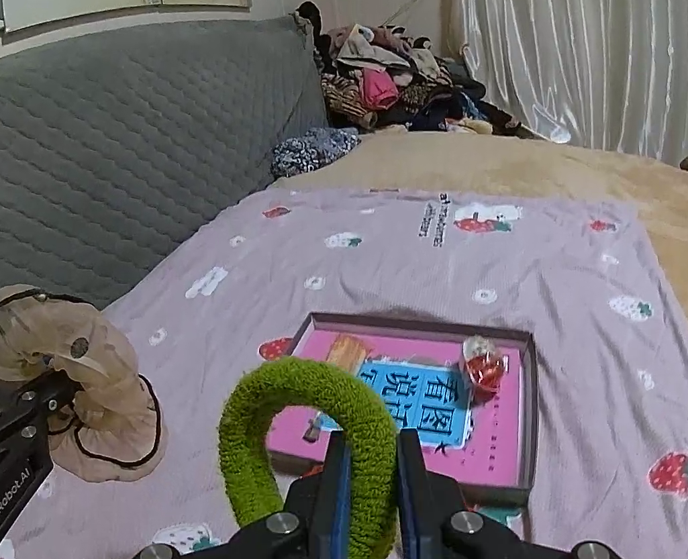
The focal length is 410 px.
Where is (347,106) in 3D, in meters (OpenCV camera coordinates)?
(0.004, -0.778, 1.736)

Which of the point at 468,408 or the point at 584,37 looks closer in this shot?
the point at 468,408

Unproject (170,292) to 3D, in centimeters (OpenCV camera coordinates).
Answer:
(-32.5, 1.6, 72.5)

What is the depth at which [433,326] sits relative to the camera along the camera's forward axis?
534 millimetres

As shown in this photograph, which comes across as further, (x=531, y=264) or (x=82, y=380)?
(x=531, y=264)

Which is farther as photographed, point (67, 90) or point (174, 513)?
point (67, 90)

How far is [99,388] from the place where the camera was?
5.86 inches

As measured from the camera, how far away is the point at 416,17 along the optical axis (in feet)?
7.371

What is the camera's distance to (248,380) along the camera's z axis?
0.135m

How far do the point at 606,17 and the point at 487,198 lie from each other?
81.18 inches

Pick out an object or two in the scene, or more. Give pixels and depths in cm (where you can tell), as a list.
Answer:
- fuzzy green ring scrunchie (312, 458)
- pink tray (503, 458): 36.7 cm

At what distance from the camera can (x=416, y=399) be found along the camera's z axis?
457 millimetres

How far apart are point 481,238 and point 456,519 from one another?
0.729m

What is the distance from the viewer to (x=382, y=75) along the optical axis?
5.753ft

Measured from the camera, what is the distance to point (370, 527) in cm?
9.5

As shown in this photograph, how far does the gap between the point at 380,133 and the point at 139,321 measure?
1.365 m

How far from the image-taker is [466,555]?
61mm

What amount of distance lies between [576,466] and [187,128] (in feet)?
3.701
